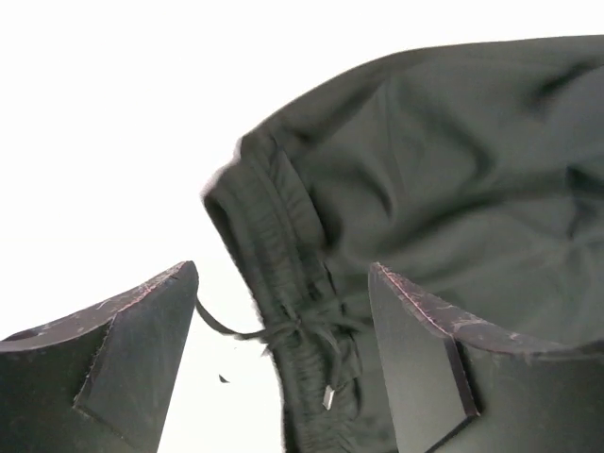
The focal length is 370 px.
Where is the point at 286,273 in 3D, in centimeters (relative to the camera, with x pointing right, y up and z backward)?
(-0.6, -3.0, -25.9)

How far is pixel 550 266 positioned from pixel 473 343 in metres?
0.308

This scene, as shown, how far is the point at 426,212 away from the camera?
0.277 meters

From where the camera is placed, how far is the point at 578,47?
11.56 inches

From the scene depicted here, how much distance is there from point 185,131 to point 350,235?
0.423ft

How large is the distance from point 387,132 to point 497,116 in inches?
3.65

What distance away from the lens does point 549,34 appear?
0.315 metres

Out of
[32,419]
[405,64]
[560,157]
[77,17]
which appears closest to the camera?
[32,419]

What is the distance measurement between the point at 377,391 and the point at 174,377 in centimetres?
21.6

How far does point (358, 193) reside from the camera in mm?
261

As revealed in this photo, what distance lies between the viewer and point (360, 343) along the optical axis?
285 mm

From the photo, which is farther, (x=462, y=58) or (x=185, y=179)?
(x=462, y=58)

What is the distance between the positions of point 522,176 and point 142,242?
0.946ft

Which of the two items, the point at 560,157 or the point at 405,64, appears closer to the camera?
the point at 405,64

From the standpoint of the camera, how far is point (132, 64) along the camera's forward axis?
0.681 ft

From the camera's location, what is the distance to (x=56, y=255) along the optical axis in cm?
21.4

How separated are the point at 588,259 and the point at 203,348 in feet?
1.098

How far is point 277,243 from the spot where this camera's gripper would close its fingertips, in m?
0.104

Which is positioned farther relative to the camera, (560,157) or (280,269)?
(560,157)

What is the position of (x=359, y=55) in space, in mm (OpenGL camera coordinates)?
(44, 121, -254)

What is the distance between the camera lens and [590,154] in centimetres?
30.7

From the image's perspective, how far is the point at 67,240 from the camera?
0.703 feet

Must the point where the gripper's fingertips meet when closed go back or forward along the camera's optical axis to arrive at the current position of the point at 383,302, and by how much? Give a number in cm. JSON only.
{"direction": "back", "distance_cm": 2.5}

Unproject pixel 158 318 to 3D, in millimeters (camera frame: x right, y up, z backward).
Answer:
(-40, -26, -109)

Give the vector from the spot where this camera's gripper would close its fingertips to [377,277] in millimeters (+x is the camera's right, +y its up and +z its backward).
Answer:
(35, -1, 14)

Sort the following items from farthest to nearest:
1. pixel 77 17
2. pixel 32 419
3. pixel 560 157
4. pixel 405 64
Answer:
pixel 560 157
pixel 405 64
pixel 77 17
pixel 32 419

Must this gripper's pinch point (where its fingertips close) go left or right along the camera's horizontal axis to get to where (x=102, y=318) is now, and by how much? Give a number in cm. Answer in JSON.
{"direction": "left", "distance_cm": 4.1}
